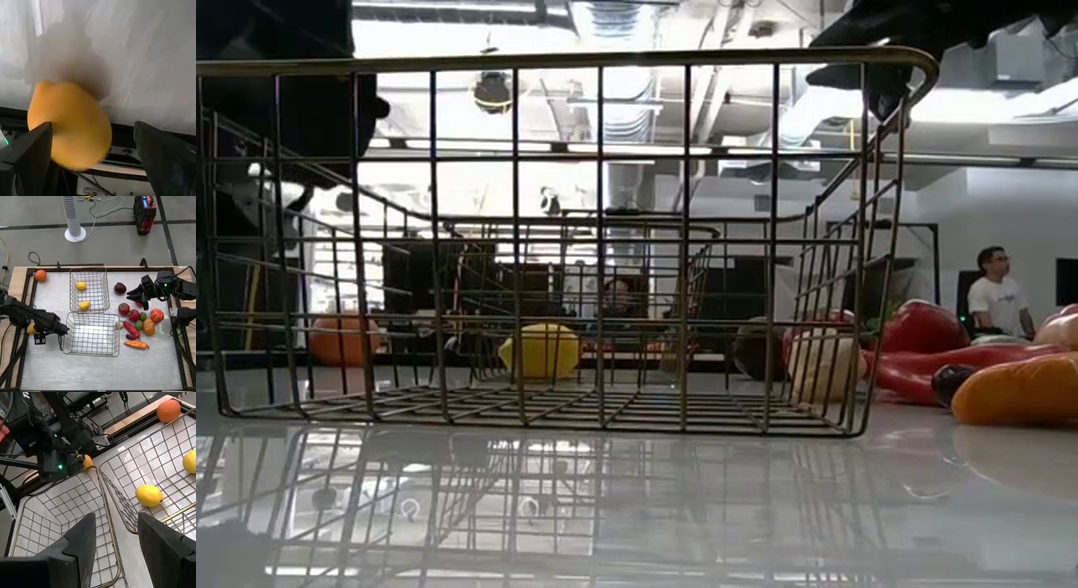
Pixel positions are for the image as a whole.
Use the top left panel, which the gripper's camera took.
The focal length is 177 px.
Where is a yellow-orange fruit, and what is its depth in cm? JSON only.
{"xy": [70, 125], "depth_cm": 11.5}
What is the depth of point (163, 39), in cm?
10.9
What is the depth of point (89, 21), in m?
0.104
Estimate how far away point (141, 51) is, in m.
0.117
